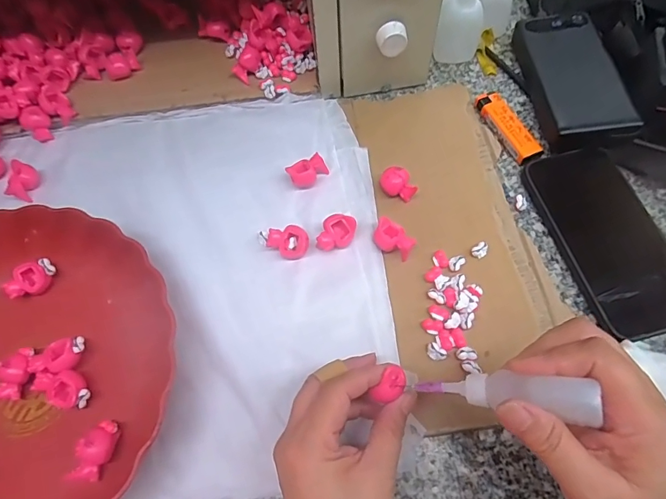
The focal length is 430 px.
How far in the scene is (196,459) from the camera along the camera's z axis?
294 mm

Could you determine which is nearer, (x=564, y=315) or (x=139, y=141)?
(x=564, y=315)

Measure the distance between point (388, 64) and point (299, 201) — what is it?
16.2 centimetres

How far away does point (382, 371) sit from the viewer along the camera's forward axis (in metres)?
0.260

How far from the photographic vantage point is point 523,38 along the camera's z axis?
0.427 metres

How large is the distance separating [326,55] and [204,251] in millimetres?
204

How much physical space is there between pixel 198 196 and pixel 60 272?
126mm

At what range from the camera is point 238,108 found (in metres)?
0.417

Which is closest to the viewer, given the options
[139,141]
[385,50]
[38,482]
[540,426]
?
[540,426]

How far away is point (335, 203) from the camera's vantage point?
362 mm

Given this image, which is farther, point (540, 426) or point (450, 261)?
point (450, 261)

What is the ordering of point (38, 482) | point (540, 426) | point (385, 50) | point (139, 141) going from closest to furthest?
point (540, 426)
point (38, 482)
point (385, 50)
point (139, 141)

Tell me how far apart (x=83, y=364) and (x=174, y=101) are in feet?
0.833

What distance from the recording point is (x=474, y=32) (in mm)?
418

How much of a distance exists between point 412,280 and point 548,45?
0.907 feet

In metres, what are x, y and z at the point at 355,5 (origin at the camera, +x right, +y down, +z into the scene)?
(0.018, -0.197, 0.346)

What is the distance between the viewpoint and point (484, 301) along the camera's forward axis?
32.5 centimetres

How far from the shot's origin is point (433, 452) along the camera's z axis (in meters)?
0.294

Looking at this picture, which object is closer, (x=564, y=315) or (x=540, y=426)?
(x=540, y=426)

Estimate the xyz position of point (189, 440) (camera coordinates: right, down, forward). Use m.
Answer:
(-0.099, 0.132, 0.297)

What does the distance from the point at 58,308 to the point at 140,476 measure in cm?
15.2

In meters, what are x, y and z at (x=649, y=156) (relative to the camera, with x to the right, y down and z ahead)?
(0.277, -0.082, 0.375)

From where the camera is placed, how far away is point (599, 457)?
0.670 ft
